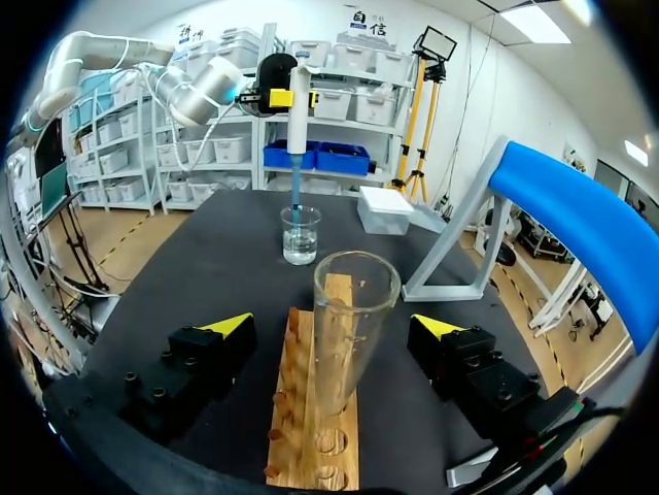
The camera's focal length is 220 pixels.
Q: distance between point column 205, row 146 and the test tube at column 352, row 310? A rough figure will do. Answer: 2.07 m.
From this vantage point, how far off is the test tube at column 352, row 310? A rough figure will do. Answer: 0.07 m.
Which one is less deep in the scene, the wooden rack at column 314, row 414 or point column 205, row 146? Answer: The wooden rack at column 314, row 414.
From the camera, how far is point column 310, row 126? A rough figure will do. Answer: 1.97 m.
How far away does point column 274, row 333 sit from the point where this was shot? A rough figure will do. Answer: 0.25 m.
